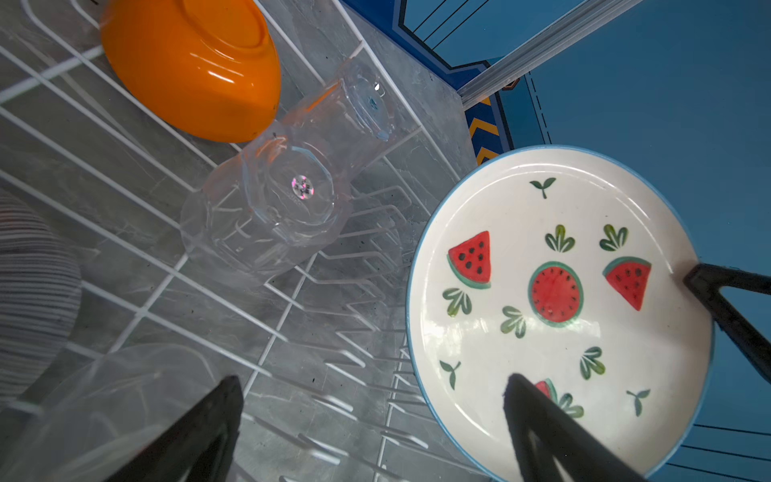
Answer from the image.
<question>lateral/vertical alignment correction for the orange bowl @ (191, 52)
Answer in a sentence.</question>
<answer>You point straight at the orange bowl after moving 11.1 centimeters to the left and 10.8 centimeters up.</answer>
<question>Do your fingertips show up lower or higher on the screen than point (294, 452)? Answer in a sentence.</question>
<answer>The fingertips are higher in the image.</answer>
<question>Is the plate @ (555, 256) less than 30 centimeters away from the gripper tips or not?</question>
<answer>Yes.</answer>
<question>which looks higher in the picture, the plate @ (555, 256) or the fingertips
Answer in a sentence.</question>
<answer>In the picture, the plate @ (555, 256) appears higher than the fingertips.</answer>
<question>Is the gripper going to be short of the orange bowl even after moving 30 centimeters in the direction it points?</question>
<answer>No.</answer>
